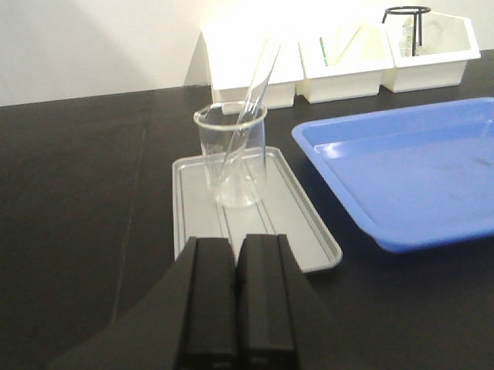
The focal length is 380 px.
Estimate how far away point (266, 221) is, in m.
0.39
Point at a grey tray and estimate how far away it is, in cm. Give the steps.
Pixel: (285, 211)
Edges: (174, 212), (313, 208)
Span in pixels = √((313 − 174)² + (212 − 208)²) = 139 px
Real span ≈ 14.7 cm
Distance from the camera = focal length × real span / span in pixels = 380 × 14.7 / 139 = 40.2 cm
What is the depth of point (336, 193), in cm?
37.9
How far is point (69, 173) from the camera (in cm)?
51.5
